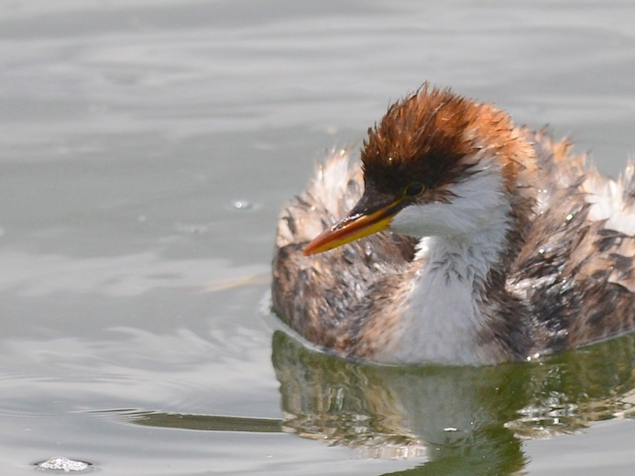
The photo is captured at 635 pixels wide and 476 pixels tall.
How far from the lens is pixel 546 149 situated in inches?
330

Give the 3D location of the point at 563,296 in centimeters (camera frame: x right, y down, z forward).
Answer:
(101, 24, 787)

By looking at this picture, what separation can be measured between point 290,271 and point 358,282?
0.30m

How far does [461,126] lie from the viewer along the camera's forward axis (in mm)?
7328

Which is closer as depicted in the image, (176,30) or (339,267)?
(339,267)

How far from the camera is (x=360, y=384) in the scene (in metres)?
7.66

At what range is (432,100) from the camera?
23.9ft

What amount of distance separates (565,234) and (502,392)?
869mm

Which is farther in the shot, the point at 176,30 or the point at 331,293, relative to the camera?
the point at 176,30

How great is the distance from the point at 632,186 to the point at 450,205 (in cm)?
142

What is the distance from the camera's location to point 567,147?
8688 mm

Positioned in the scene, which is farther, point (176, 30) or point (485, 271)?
point (176, 30)

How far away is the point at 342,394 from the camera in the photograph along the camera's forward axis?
7563mm

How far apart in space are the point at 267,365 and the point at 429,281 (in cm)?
74

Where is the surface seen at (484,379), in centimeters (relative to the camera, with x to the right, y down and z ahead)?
(67, 56, 764)

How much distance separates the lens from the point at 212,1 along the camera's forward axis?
1116 cm

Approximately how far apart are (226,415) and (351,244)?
1277 millimetres

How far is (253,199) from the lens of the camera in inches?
358

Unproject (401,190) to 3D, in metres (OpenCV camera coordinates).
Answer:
(0.32, -0.18, 7.36)

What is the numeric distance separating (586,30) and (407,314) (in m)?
3.46

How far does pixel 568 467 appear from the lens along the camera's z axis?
6.65 m
